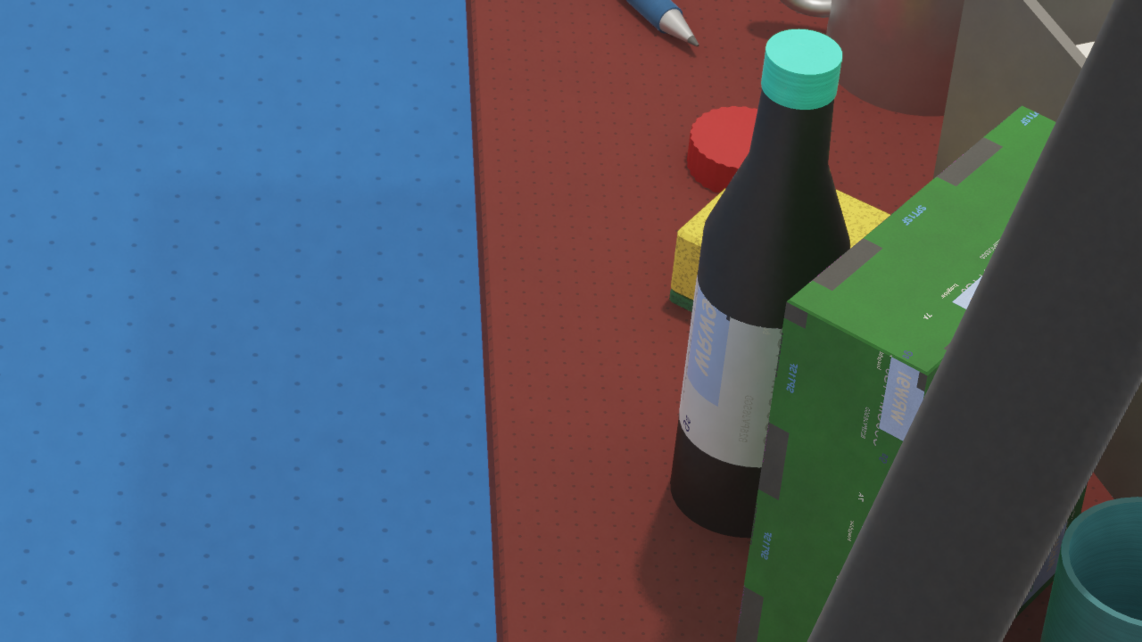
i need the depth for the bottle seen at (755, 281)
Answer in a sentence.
It's 5.2 feet away.
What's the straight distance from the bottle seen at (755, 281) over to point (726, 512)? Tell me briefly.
About 0.4 feet, straight-line.
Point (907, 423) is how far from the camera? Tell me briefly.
About 4.8 feet from the camera.
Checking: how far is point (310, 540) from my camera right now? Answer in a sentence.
It's about 9.7 feet away.
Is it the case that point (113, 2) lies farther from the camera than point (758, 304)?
yes
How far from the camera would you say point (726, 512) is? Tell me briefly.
Estimated at 5.5 feet.
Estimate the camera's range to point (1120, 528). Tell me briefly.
Maybe 5.2 feet.
